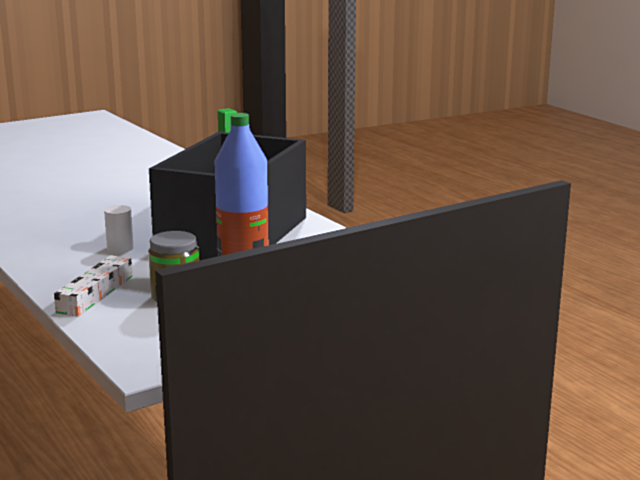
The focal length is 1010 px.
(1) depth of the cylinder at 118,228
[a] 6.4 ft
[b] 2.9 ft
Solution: a
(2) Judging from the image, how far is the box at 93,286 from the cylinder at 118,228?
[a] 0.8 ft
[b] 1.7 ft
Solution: a
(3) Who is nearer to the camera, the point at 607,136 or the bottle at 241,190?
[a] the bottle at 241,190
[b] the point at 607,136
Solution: a
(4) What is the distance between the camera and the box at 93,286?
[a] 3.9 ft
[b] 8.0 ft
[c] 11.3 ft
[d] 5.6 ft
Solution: d
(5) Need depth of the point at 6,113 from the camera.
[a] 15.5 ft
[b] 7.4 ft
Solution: a
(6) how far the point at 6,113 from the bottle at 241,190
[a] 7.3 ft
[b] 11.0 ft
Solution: b
